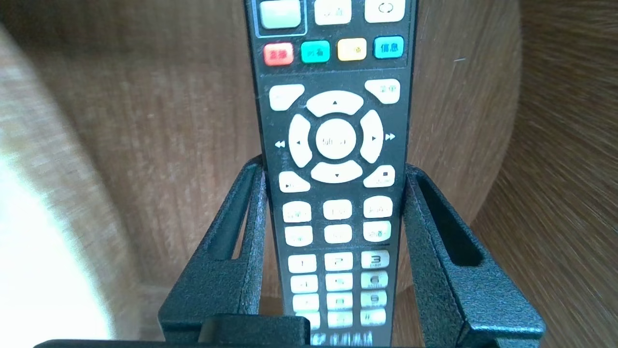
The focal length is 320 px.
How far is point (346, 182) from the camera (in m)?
0.107
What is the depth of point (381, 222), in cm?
11.3
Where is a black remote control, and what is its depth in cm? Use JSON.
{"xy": [335, 140], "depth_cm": 10.2}
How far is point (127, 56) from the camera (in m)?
0.167
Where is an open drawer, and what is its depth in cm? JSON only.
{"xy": [169, 121], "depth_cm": 18.5}
